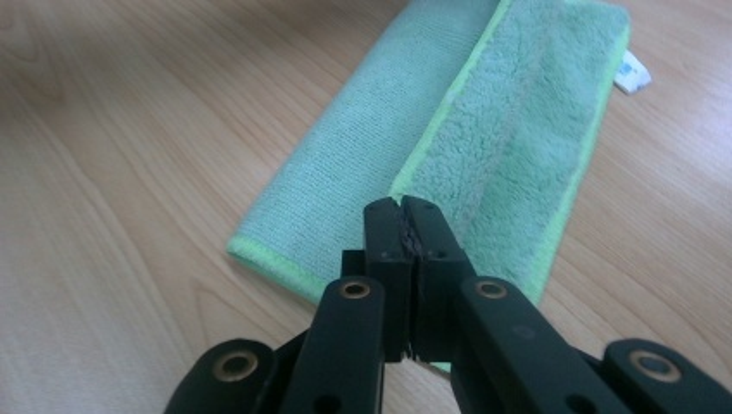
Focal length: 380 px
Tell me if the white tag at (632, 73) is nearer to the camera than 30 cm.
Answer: yep
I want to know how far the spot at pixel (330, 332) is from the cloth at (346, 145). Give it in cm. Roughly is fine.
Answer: about 13 cm
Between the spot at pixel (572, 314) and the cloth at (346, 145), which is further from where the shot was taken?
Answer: the cloth at (346, 145)
